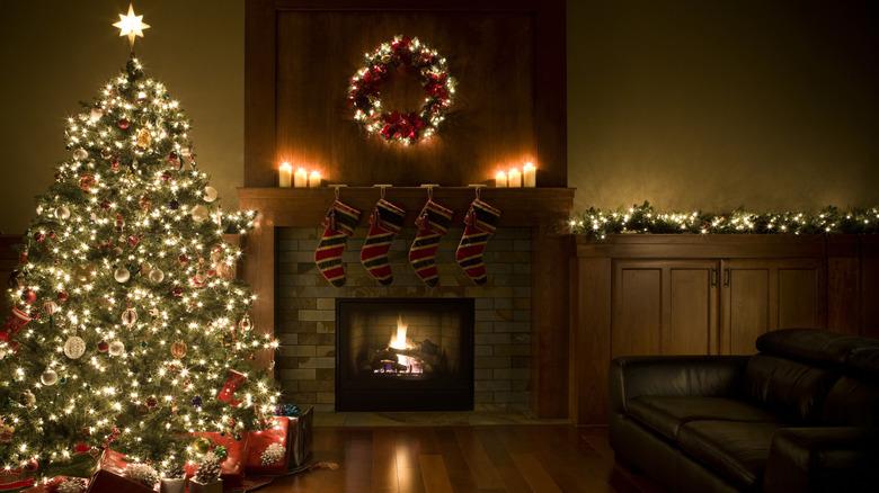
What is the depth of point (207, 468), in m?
3.434
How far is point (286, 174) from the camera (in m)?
5.250
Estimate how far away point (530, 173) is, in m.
5.283
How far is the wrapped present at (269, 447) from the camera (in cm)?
390.6
